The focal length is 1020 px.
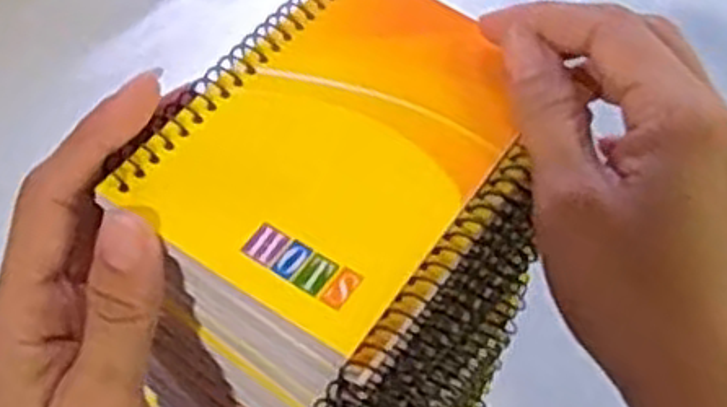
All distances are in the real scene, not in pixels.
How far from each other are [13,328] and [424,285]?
0.11m

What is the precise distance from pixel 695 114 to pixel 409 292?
8.8cm

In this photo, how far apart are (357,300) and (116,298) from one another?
0.203 ft

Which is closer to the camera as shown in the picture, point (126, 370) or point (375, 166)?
point (126, 370)

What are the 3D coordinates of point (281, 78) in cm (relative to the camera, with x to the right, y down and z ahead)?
(-2.5, -3.7, 30.2)

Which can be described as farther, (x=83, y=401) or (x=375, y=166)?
(x=375, y=166)

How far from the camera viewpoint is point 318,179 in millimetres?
282

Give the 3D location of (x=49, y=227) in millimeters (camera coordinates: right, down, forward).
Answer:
(-84, 6, 267)

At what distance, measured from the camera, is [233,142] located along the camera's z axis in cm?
28.5

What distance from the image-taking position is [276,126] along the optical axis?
29.1 cm

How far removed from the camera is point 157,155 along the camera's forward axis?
0.28 metres

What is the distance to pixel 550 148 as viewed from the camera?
0.29 m

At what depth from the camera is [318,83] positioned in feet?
1.00

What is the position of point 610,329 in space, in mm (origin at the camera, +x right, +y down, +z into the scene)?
(64, 33, 270)

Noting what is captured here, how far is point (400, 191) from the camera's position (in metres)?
0.28

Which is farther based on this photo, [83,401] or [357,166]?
[357,166]

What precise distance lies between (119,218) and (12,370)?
52mm

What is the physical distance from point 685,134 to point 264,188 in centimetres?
11.2

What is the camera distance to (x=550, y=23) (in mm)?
303

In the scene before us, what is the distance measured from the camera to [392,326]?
26.5 cm
